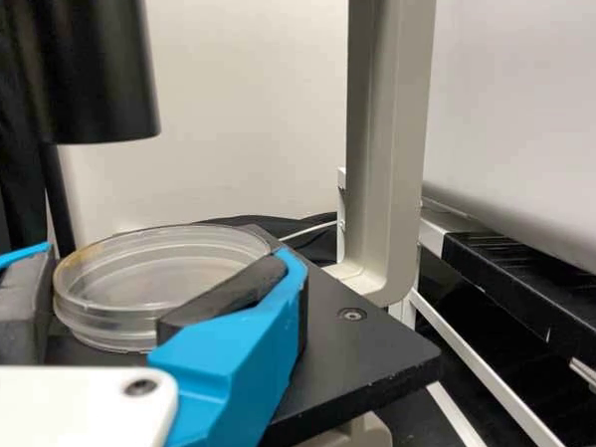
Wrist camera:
Question: camera to the stage at x=375, y=358 distance pls
A rough figure will do.
Answer: 0.15m.

Question: Depth estimate for the spot at x=377, y=149, please. A rough figure will do.
Answer: 0.21m.

Question: please estimate depth for the spot at x=474, y=39
A rough figure will do.
Answer: 0.29m.

Question: Measure the straight-line distance from the spot at x=465, y=13 to the stage at x=375, y=358. A rough figure will do.
Answer: 0.25m.

